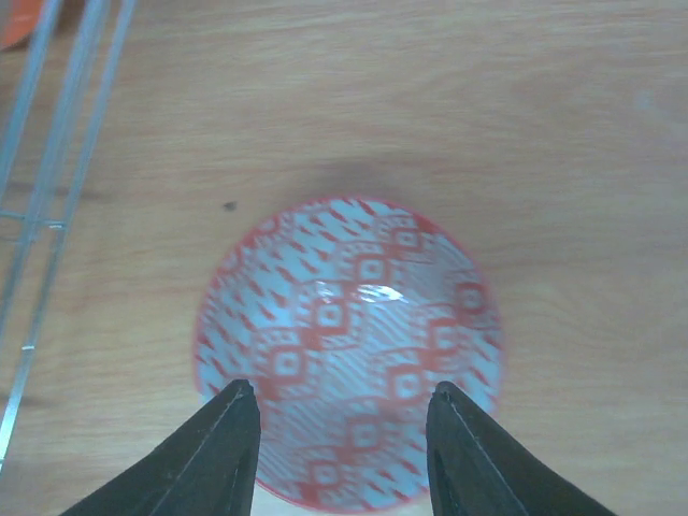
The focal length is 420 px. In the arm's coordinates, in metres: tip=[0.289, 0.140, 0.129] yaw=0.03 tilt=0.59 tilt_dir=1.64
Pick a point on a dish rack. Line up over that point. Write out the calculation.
Dish rack: at (34, 220)
Where the gripper would land: (349, 357)
Offset right in the picture ≈ -0.170 m
Offset up in the picture ≈ 0.070 m
Picture right, in the arm's axes = (cos(yaw), sin(yaw)) = (cos(0.03), sin(0.03)) = (1.000, 0.030)
Picture up, in the arm's axes = (-sin(yaw), cos(yaw)) = (-0.030, 1.000)
Move = offset right · picture right + offset up · picture up = -0.170 · (1.000, 0.030) + 0.070 · (-0.030, 1.000) = (-0.172, 0.065) m
New position = tip + move = (0.289, 0.140) + (-0.172, 0.065) = (0.117, 0.205) m
Length of the move = √((-0.172)² + 0.065²) = 0.184 m
Already lined up (within 0.02 m)? 0.184 ≥ 0.02, so no
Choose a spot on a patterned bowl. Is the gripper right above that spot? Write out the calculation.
Patterned bowl: at (347, 305)
Where the gripper would land: (349, 357)
Offset right in the picture ≈ -0.001 m
Offset up in the picture ≈ 0.025 m
Picture right, in the arm's axes = (cos(yaw), sin(yaw)) = (cos(0.03), sin(0.03)) = (1.000, 0.030)
Picture up, in the arm's axes = (-sin(yaw), cos(yaw)) = (-0.030, 1.000)
Move = offset right · picture right + offset up · picture up = -0.001 · (1.000, 0.030) + 0.025 · (-0.030, 1.000) = (-0.002, 0.025) m
New position = tip + move = (0.289, 0.140) + (-0.002, 0.025) = (0.287, 0.165) m
Length of the move = √((-0.002)² + 0.025²) = 0.025 m
Lined up (within 0.02 m)? 0.025 ≥ 0.02, so no
